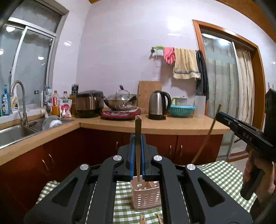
Which object has the greater depth, the pink basket located at column 146, row 196 or point column 112, row 69?
Answer: Point column 112, row 69
I want to know how far the pink basket located at column 146, row 196 is from point column 98, row 144. Measure in centimeters.
Answer: Around 60.7 cm
Depth check: is point column 98, row 144 in front of point column 154, row 88 from the camera's point of view? Yes or no?
Answer: Yes
How far into the scene is point column 52, row 139, counting from the camera (centimeters)?
Answer: Around 46.3 cm
Please report the distance between the lens and point column 121, row 67. Measure in centimeters.
Answer: Around 121.1 cm
I'd like the distance from the camera to point column 101, row 74. Measure in centimeters.
Answer: Around 126.8 cm
What is the distance between the camera and point column 172, row 96 (centimeters)?
Answer: Around 115.1 cm
